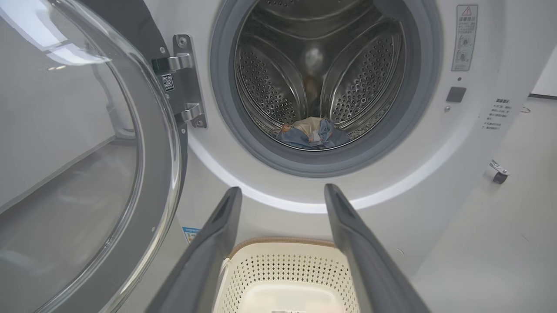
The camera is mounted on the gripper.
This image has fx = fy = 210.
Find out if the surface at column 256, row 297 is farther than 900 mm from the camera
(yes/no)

no

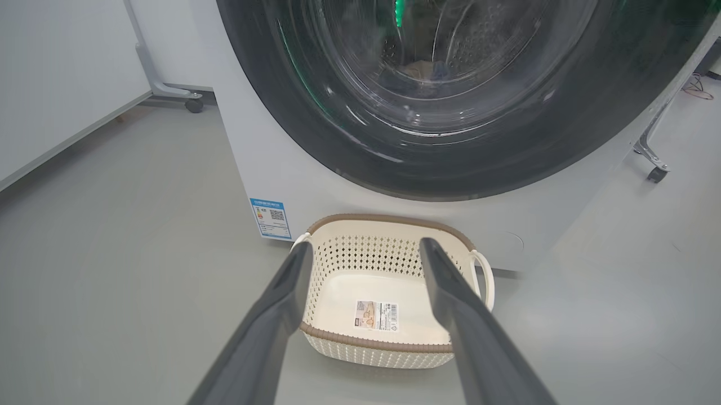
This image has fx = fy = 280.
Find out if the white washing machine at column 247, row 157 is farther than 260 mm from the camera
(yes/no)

yes

